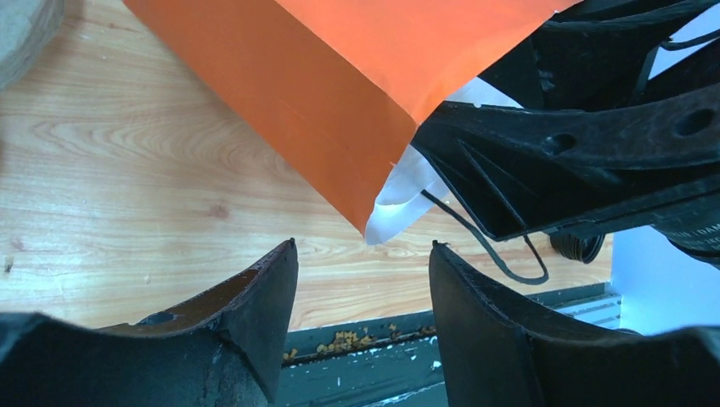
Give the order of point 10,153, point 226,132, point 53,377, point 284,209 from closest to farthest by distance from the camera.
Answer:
1. point 53,377
2. point 10,153
3. point 226,132
4. point 284,209

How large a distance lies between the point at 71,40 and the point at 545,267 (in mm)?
633

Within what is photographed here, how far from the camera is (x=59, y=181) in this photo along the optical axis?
0.255m

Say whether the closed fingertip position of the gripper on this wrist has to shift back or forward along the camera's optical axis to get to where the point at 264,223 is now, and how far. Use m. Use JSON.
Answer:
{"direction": "forward", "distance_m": 0.189}

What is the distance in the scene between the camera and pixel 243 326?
7.9cm

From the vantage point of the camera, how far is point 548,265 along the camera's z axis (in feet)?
1.996

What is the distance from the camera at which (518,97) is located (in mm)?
188

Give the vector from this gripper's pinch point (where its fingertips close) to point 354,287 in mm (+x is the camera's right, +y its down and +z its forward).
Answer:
(-12, 69, 247)

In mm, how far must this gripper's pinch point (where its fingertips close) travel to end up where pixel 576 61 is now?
122

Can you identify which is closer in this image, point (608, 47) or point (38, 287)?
point (608, 47)

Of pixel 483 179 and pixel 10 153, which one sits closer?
pixel 483 179

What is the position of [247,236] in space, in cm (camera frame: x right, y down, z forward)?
(-10.7, 2.7, 33.0)

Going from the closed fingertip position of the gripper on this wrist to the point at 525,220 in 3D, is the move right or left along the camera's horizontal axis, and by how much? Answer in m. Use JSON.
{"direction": "right", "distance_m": 0.065}

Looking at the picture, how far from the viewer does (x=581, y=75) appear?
0.529 ft

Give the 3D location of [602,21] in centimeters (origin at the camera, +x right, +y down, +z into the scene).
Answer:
(9.0, -7.1, 13.9)

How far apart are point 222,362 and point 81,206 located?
26.7cm

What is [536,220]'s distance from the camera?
0.143 meters

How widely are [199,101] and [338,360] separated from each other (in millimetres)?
289

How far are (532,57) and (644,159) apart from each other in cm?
9.1

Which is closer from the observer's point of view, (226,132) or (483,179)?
(483,179)

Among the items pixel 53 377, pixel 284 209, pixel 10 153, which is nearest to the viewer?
pixel 53 377

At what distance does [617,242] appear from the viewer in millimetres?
772

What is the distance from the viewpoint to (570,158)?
10.8cm

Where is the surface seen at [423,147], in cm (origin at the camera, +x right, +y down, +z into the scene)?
(2.5, -2.7, 16.6)

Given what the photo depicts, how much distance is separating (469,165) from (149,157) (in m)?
0.250

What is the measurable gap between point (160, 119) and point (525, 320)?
0.303 m

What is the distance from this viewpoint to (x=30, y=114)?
24.5 centimetres
